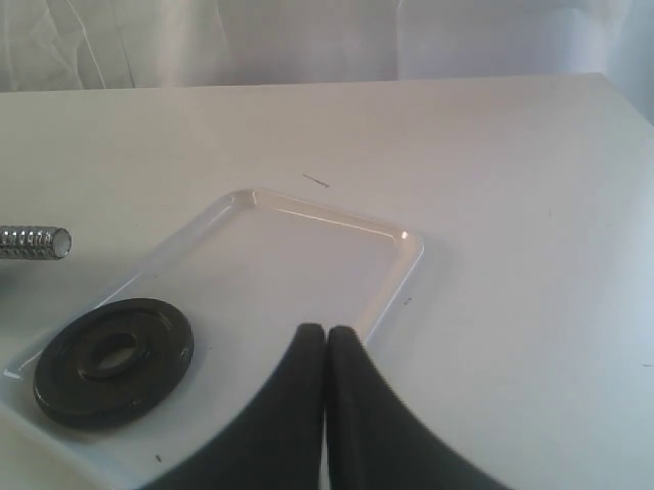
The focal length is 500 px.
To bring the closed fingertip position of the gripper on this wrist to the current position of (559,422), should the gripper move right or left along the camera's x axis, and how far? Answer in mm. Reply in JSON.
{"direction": "right", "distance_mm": 122}

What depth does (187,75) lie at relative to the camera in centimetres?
73.2

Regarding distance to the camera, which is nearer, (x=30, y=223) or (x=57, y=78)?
(x=30, y=223)

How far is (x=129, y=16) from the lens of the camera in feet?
2.282

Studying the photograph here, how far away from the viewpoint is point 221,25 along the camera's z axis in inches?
26.86

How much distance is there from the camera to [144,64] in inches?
28.90

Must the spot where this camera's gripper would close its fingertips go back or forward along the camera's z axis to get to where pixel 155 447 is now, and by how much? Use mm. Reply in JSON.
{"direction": "forward", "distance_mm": 156}

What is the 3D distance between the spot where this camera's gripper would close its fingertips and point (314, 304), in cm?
23.3

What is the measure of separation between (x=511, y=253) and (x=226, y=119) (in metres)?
0.397

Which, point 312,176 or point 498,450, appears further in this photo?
point 312,176

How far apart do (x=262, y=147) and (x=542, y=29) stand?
374 millimetres

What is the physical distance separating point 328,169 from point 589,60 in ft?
1.259

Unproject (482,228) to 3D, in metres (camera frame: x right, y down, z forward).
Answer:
(0.126, 0.005, 0.403)

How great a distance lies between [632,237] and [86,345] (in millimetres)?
391

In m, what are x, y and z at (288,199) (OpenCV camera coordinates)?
(-0.033, -0.020, 0.455)

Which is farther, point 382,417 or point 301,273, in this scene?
point 301,273

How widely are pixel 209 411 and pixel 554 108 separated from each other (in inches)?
19.07

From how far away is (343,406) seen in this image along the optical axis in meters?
0.080

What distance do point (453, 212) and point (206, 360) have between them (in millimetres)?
230

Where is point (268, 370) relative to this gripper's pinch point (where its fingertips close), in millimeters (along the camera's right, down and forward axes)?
(-34, 59, 190)

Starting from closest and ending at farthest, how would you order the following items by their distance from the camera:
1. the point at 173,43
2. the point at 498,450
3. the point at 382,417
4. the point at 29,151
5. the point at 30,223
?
1. the point at 382,417
2. the point at 498,450
3. the point at 30,223
4. the point at 29,151
5. the point at 173,43

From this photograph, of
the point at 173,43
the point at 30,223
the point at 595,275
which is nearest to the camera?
the point at 595,275

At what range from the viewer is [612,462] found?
9.64 inches

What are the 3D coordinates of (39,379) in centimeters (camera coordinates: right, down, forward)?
(-17.4, 9.6, 31.0)

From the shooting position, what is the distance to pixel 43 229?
348 mm

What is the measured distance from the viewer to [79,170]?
1.816ft

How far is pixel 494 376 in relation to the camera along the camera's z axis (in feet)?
0.955
